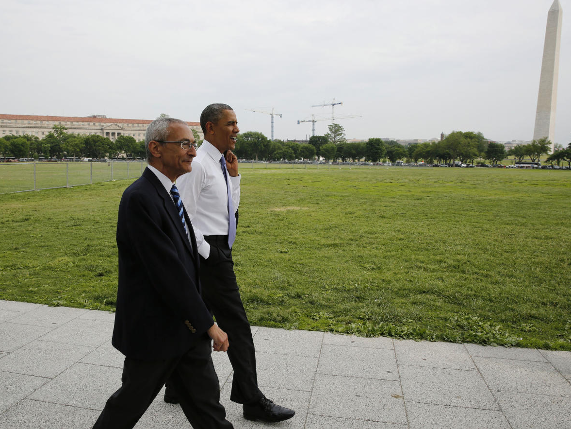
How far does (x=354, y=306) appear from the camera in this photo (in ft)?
15.9

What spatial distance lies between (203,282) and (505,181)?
107 feet

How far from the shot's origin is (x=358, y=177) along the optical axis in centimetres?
3592

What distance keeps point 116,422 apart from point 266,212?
11324 mm

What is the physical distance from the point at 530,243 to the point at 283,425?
7790mm

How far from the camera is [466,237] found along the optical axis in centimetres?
916

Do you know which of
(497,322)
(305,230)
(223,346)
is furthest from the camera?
(305,230)

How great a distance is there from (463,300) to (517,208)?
11.3 meters

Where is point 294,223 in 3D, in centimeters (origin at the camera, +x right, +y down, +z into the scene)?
(25, 23, 1113)

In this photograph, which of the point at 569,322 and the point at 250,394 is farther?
the point at 569,322

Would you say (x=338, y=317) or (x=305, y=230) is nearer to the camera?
(x=338, y=317)

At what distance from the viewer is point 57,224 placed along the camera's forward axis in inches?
415

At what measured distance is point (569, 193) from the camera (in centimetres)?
2149

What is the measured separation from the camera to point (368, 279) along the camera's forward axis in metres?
5.95

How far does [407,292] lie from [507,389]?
234 centimetres

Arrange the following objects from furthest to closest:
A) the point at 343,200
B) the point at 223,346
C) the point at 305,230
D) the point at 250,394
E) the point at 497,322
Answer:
the point at 343,200, the point at 305,230, the point at 497,322, the point at 250,394, the point at 223,346

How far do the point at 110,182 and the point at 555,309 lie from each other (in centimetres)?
2264

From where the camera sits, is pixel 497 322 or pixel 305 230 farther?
pixel 305 230

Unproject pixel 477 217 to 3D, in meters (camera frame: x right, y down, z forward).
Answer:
(5.58, 0.10, 12.23)

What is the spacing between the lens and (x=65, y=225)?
10.4 m

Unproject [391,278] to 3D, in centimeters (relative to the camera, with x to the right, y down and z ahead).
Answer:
(152, 92, 601)

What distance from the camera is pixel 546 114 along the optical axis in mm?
78830

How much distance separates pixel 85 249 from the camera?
25.2ft
